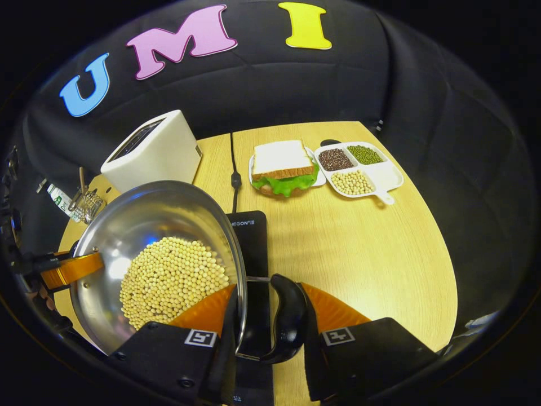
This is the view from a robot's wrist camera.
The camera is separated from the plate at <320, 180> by 29.5 centimeters.
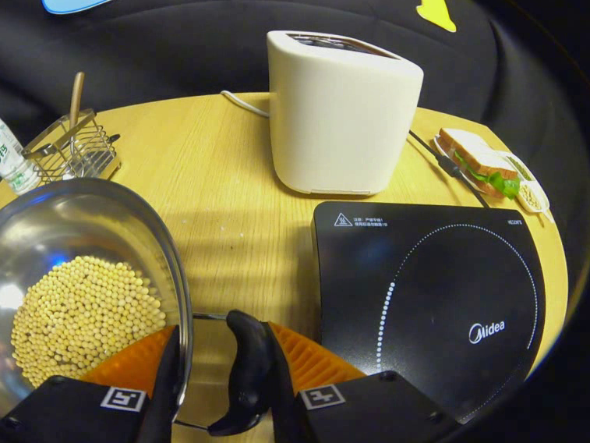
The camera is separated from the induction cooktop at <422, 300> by 15.5 centimeters.
